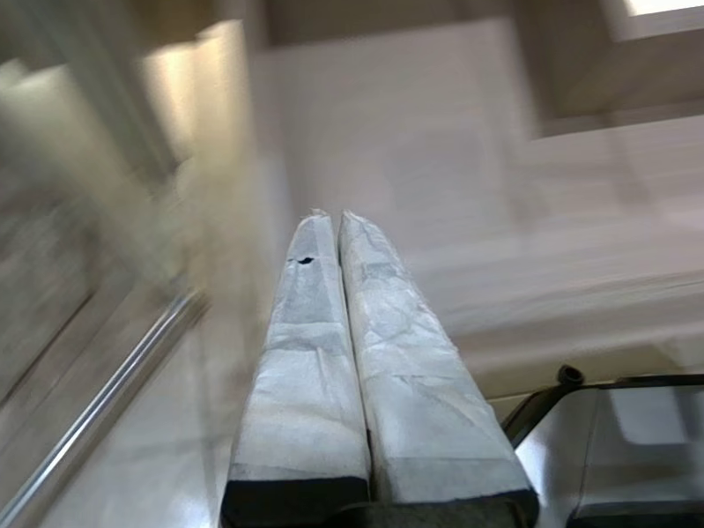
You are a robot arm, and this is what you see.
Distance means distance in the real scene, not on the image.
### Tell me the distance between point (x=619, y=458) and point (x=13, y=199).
approx. 0.733 meters

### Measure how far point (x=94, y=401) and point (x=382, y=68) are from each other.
approx. 0.481 meters

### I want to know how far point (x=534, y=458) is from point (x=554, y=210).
approx. 0.203 meters

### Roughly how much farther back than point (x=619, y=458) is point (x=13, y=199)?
approx. 0.237 meters

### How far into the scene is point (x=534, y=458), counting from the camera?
approx. 0.468 meters

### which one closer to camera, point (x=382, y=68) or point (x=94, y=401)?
point (x=382, y=68)

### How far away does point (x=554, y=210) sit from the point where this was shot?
approx. 0.507 meters

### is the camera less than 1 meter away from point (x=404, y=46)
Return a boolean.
true

